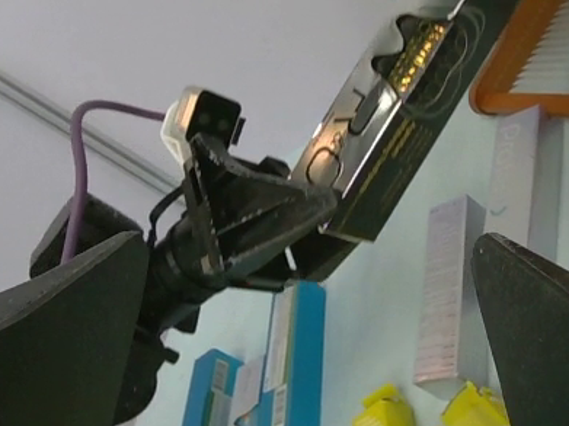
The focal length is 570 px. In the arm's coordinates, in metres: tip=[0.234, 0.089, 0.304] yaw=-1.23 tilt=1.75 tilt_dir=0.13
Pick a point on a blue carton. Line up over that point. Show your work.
Blue carton: at (291, 394)
Going straight down, the gripper lands: below the picture
Gap right in the picture ≈ -0.297 m
Gap up in the picture ≈ 0.215 m
Picture right, in the arm's axes = (cos(yaw), sin(yaw)) = (cos(-1.23), sin(-1.23)) = (0.334, -0.942)
Picture up, in the arm's axes = (-sin(yaw), cos(yaw)) = (0.942, 0.334)
Move = gap right × picture right + gap up × picture up = -0.297 × (0.334, -0.942) + 0.215 × (0.942, 0.334) = (0.103, 0.352) m
New position = tip + move = (0.234, 0.089) + (0.103, 0.352) = (0.337, 0.441) m
Distance to move = √(0.103² + 0.352²) = 0.367 m
Lined up already (within 0.02 m)? 0.367 ≥ 0.02, so no
